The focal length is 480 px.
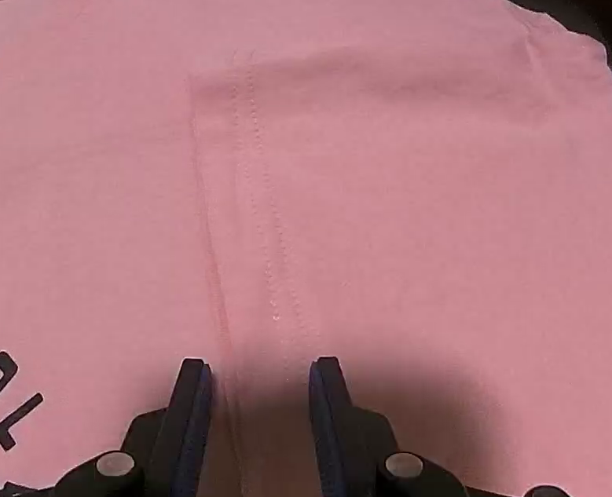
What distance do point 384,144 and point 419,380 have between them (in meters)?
0.073

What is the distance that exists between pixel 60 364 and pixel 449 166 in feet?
0.430

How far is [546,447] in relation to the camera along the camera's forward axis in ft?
0.378

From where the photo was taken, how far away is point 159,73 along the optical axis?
16.1cm

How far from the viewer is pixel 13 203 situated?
13.8 centimetres

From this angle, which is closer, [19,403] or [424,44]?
[19,403]

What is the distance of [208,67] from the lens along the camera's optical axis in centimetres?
16.2

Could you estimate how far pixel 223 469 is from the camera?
0.367 feet

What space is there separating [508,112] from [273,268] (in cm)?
10.3

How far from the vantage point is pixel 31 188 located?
0.141m

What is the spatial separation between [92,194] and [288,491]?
10.4 centimetres

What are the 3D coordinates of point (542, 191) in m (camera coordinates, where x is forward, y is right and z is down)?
(0.148, 0.079, -0.018)

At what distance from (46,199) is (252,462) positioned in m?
0.102

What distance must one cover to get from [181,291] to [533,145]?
0.414ft

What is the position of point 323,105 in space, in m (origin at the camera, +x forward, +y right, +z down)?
(0.157, 0.006, -0.047)

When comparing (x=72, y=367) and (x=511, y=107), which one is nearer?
(x=72, y=367)

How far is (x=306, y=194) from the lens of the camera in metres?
0.143

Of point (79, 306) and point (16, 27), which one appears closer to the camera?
point (79, 306)

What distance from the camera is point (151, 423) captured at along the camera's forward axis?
0.302 ft

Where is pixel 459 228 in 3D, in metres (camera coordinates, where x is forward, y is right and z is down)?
(0.141, 0.046, -0.006)

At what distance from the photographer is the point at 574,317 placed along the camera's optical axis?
131 mm
